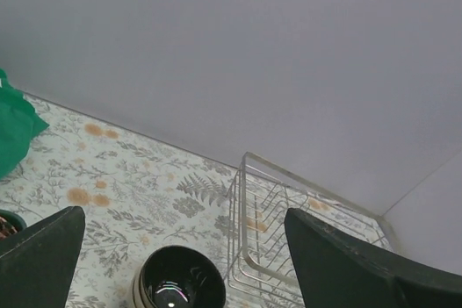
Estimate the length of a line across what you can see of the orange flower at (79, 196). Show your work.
Real size ≈ 3.7 cm
Endpoints: (68, 196), (90, 196)
Apparent size = 90 - 68 = 22 px
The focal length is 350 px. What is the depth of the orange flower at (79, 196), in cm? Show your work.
Depth = focal length · real size / apparent size = 350 · 3.7 / 22 = 58.9 cm
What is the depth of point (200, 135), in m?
0.86
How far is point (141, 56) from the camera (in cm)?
72.6
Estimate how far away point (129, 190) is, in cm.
66.1
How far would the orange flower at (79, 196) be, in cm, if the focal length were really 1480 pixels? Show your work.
Depth = focal length · real size / apparent size = 1480 · 3.7 / 22 = 248.9 cm
